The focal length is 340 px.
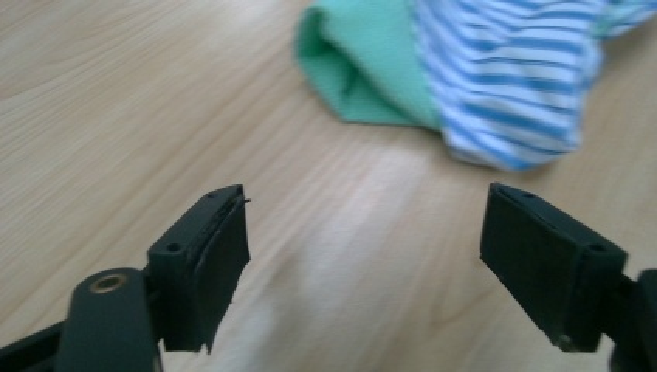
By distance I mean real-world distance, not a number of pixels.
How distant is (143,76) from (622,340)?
8.17 inches

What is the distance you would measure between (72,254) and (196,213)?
0.327 ft

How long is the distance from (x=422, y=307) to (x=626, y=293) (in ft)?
0.226

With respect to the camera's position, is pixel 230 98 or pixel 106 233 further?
pixel 230 98

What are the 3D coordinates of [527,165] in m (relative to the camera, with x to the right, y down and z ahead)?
(0.081, -0.009, 0.136)

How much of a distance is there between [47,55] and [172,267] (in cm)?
19.6

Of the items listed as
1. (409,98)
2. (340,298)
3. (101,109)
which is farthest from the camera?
(101,109)

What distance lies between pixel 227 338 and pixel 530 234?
0.107 meters

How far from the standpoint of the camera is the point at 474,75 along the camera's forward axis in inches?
5.93

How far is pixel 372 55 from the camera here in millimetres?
149

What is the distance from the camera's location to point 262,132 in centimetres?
15.7

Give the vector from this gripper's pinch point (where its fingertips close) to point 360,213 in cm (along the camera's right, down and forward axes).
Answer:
(0.3, 0.4, 2.6)

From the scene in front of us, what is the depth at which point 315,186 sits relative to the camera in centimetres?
14.5

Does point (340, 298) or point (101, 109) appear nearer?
point (340, 298)

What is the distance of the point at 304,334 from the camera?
0.404 ft

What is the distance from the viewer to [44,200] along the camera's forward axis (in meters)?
0.150

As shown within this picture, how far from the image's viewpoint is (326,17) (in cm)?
14.3

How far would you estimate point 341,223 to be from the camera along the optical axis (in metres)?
0.138

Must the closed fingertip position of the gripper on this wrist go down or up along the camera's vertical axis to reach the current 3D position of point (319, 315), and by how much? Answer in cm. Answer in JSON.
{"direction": "down", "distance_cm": 4.1}

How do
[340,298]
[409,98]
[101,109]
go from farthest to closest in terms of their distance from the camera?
[101,109], [409,98], [340,298]

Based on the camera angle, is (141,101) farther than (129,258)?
Yes

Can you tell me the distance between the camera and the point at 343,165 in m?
0.148

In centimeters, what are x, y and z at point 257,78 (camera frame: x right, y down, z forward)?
(-3.6, -5.5, 17.0)

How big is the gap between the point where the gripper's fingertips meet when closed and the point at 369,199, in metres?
0.029

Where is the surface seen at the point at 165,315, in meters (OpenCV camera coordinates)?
(-0.032, 0.026, 0.066)

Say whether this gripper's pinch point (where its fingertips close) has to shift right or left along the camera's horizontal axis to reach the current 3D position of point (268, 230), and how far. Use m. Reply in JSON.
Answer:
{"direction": "left", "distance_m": 0.034}
